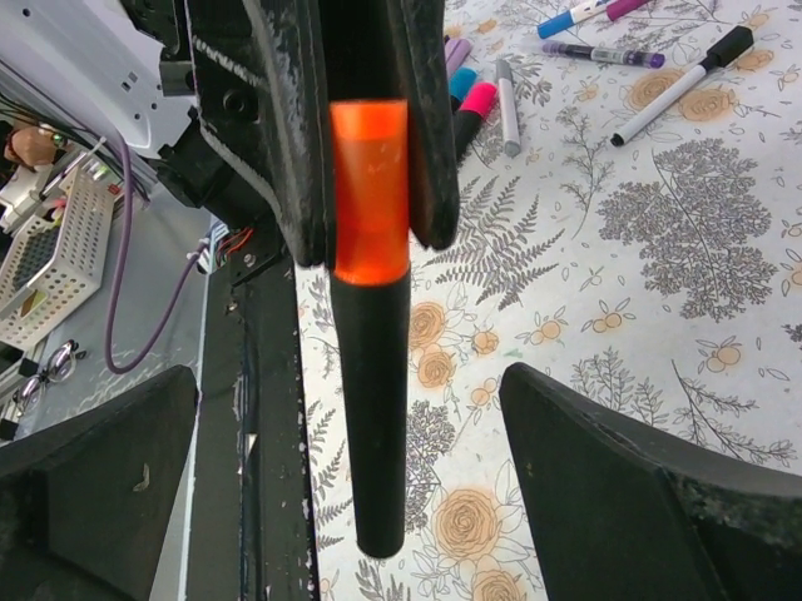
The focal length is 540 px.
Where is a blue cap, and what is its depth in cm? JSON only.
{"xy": [465, 75], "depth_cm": 51.3}
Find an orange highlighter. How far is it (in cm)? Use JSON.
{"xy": [370, 122], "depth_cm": 9.3}
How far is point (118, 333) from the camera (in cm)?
71.7
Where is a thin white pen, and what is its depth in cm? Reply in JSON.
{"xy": [506, 87], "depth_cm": 47.5}
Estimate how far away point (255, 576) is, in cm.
37.7
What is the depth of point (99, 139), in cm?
85.3
